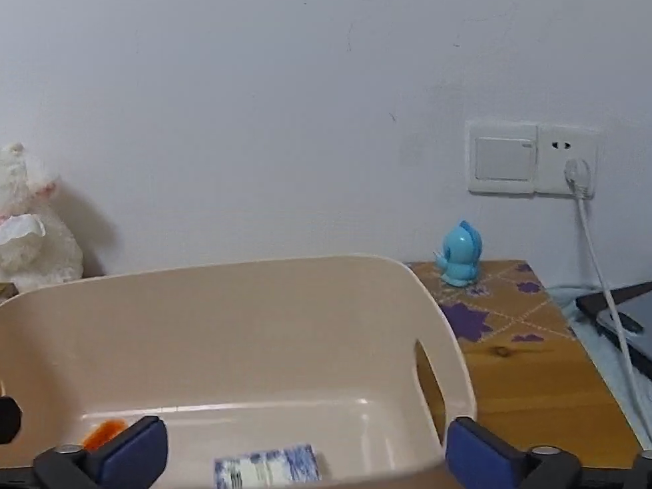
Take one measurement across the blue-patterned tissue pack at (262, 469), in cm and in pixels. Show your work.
Real size ≈ 6.4 cm
Edge pixels: (214, 477), (317, 461)
Apparent size = √((317 − 214)² + (477 − 461)²) = 104 px
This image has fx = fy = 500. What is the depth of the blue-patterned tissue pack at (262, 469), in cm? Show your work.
Depth = focal length × real size ÷ apparent size = 500 × 6.4 ÷ 104 = 30.8 cm
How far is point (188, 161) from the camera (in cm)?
58.3
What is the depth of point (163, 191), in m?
0.603
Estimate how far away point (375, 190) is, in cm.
58.5
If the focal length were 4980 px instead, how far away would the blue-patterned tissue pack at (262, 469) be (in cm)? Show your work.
Depth = focal length × real size ÷ apparent size = 4980 × 6.4 ÷ 104 = 306.5 cm
